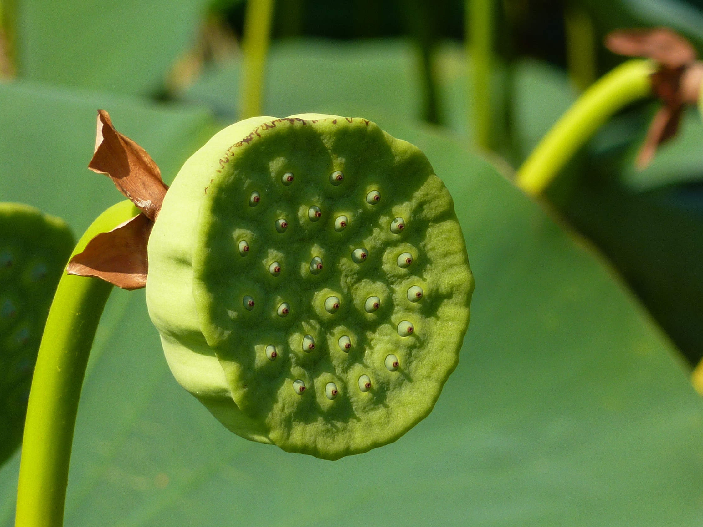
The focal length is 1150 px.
For a two-finger grasp, how wide is the lotus seed pod at (314, 299)? In inches, please. Round it.
Around 4in across.

The brown dried petal at (127, 167) — depth? In inches, please. Round it.
Roughly 12in from the viewpoint.

please estimate depth for the lotus seed pod at (314, 299)
In inches, please. Round it.
It's roughly 13in from the lens.

